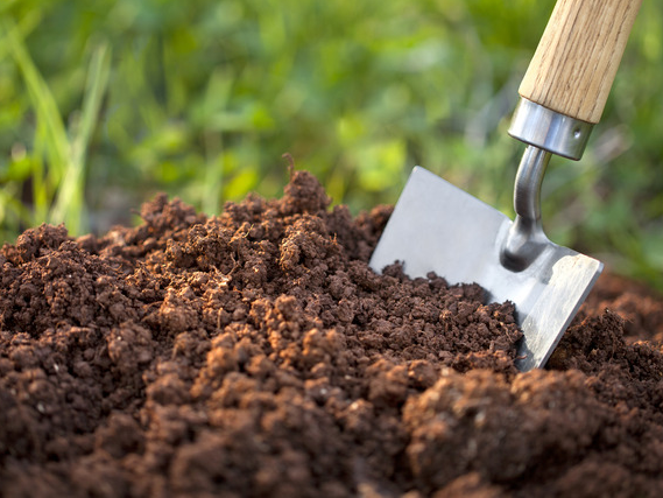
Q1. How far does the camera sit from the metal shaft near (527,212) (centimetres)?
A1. 32.1 centimetres.

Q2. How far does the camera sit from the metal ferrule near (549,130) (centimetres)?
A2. 30.5 centimetres.

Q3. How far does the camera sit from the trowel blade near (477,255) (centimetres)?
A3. 33.6 centimetres.

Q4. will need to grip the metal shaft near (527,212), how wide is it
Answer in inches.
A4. 0.4 inches.

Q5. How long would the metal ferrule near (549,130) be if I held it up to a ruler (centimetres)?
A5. 2.9 centimetres.

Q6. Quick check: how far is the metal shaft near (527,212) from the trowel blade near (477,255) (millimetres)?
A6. 28 millimetres.

